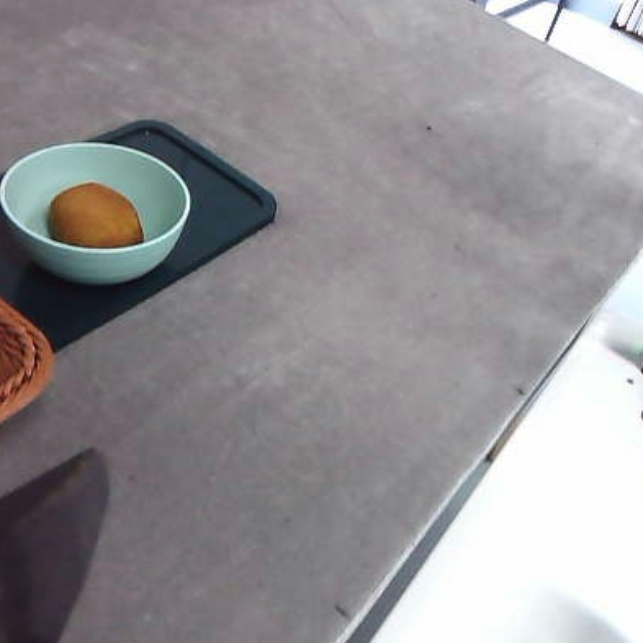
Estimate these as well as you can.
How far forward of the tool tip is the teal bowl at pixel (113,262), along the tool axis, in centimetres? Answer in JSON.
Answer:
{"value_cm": 37.2}
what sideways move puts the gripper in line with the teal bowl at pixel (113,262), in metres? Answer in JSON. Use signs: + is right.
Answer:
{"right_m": -0.185}
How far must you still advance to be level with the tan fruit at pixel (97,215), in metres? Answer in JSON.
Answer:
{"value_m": 0.394}
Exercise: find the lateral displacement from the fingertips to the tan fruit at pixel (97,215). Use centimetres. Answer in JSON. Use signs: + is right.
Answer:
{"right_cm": -19.9}
